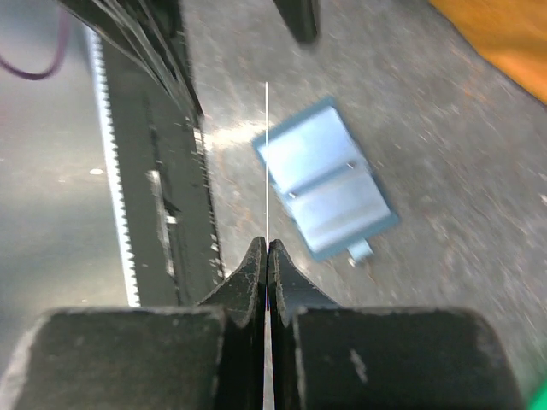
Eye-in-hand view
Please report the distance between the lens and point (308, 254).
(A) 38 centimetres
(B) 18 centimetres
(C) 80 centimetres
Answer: (A)
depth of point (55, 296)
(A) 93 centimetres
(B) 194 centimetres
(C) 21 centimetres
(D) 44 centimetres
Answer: (D)
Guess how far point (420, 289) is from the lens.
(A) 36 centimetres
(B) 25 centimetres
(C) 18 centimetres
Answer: (A)
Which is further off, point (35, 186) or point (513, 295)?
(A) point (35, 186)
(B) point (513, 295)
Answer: (A)
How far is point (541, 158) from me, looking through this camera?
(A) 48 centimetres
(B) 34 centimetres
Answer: (B)
